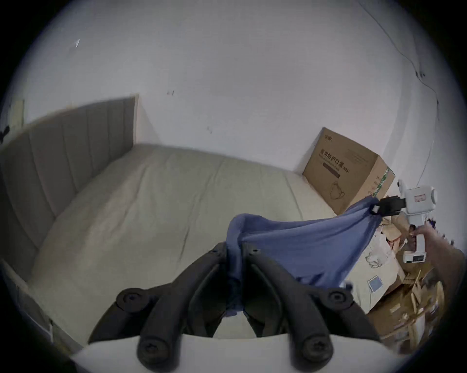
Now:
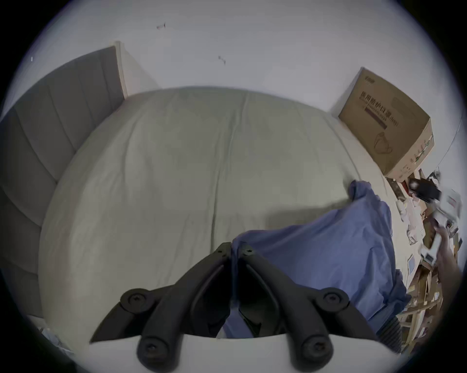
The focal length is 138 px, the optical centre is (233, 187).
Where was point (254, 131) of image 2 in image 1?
[221, 188]
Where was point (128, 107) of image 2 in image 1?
[137, 154]
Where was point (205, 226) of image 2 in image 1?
[182, 236]
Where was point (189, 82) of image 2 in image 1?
[184, 143]
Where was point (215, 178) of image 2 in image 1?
[191, 214]
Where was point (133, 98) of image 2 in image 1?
[140, 147]
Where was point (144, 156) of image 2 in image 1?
[151, 194]
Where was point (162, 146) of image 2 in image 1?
[162, 191]
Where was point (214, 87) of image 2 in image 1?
[201, 150]
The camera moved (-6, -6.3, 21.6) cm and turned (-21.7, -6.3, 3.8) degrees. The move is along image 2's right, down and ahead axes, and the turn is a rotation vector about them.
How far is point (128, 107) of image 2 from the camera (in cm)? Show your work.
Match in image 1: (137, 154)
Lens distortion: too large to triangulate
Depth by eye ≈ 45.1 cm
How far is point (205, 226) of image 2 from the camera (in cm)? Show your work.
Match in image 1: (182, 236)
Lens distortion: too large to triangulate
Depth by eye ≈ 22.4 cm
